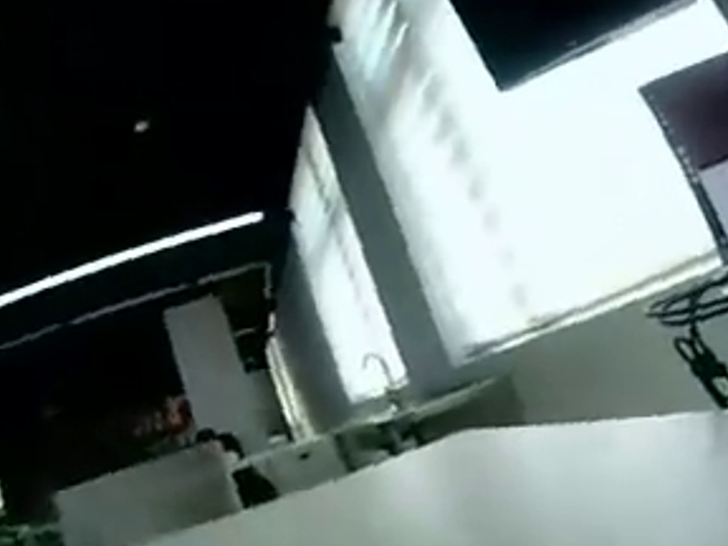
Question: Which is closer to where the photo was taken from, pixel <410, 514> or pixel <408, 279>?
Answer: pixel <410, 514>

Question: Check if pixel <390, 195> is closer to camera than pixel <691, 516>. (yes/no)
Answer: no

Question: Give the 3D distance separating pixel <410, 514> and pixel <317, 453>. Answer in feet.
Answer: 8.3

Question: Camera distance of pixel <683, 165> (feet)?
Answer: 1.8

Question: Which one is more in the foreground, pixel <352, 61> or pixel <317, 453>?
Answer: pixel <352, 61>

Question: Estimate the true distance between pixel <390, 195> and pixel <352, 61>. Answer in feet.
Answer: 2.4

Question: If I drew a straight line from pixel <683, 165> to pixel <691, 516>, how long would it be (feet)?
Answer: 1.5

